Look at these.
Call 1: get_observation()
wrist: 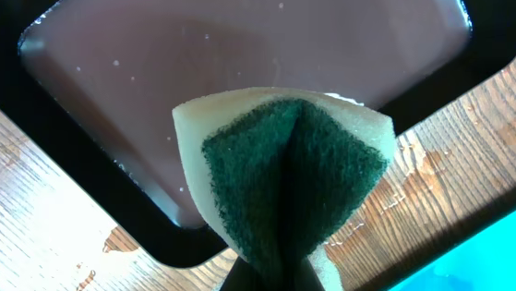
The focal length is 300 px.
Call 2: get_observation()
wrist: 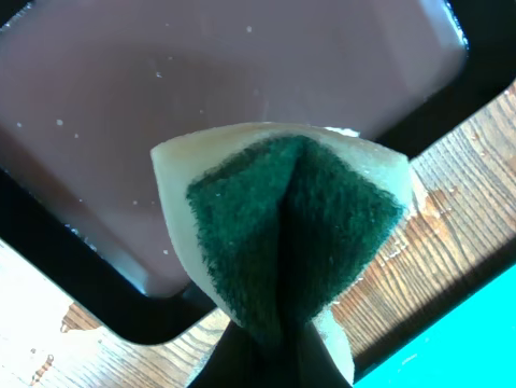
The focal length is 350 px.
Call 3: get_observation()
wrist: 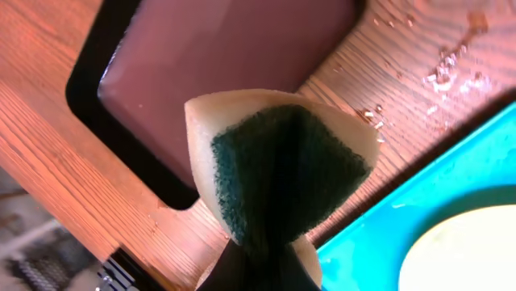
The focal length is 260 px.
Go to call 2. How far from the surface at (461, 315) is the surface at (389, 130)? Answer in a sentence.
The straight-line distance between the surface at (389, 130) and the surface at (461, 315) is 16.0 centimeters.
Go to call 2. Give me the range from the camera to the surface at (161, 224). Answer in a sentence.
The distance between the lens and the surface at (161, 224) is 22.0 centimeters.
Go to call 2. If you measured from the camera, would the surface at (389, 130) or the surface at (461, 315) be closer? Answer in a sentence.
For the surface at (389, 130) versus the surface at (461, 315), closer to the camera is the surface at (389, 130).
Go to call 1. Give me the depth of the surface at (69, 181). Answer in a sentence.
The surface at (69, 181) lies at roughly 22.4 centimeters from the camera.
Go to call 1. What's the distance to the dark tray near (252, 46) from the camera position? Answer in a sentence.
The camera is separated from the dark tray near (252, 46) by 19.7 centimeters.
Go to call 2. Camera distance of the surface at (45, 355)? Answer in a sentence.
The depth of the surface at (45, 355) is 24.6 centimeters.
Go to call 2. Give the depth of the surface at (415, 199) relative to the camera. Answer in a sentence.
The surface at (415, 199) has a depth from the camera of 23.5 centimeters.
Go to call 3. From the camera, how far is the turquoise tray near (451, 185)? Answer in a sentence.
The depth of the turquoise tray near (451, 185) is 22.8 centimeters.
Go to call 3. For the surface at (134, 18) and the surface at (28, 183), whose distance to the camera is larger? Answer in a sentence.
Of the pair the surface at (134, 18) and the surface at (28, 183), the one farther out is the surface at (28, 183).
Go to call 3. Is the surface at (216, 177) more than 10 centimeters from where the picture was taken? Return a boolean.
False
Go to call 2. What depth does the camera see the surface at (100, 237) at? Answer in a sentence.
Relative to the camera, the surface at (100, 237) sits at a depth of 21.9 centimeters.
